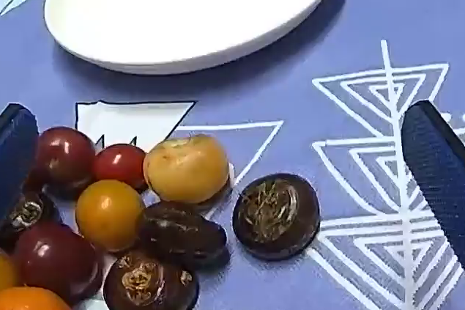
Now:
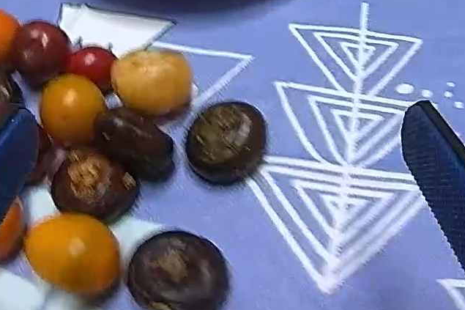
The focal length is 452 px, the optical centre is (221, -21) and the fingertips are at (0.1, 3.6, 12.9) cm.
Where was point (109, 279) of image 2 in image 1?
out of view
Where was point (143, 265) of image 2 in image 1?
out of view
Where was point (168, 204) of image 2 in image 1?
[230, 293]
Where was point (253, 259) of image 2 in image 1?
out of view
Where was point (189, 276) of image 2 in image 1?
out of view
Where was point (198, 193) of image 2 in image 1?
[258, 275]
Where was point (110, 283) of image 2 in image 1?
out of view
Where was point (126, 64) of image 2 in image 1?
[156, 159]
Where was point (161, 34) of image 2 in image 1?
[184, 117]
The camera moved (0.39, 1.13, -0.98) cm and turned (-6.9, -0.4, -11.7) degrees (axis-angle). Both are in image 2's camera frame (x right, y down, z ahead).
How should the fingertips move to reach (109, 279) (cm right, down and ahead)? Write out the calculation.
Same point in image 1: out of view, so can't triangulate
Depth ≈ 14.8 cm
Right of the camera ≈ -4.5 cm
Down from the camera ≈ 12.1 cm
Offset = (right, down, depth) - fingertips = (-4.5, 12.1, 14.8) - (0.1, 3.6, 12.9) = (-4.6, 8.5, 1.9) cm
Between the fingers? no
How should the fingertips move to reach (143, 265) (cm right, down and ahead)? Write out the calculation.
Same point in image 1: out of view, so can't triangulate
Depth ≈ 14.4 cm
Right of the camera ≈ -2.9 cm
Down from the camera ≈ 10.8 cm
Offset = (right, down, depth) - fingertips = (-2.9, 10.8, 14.4) - (0.1, 3.6, 12.9) = (-3.0, 7.2, 1.5) cm
Between the fingers? no
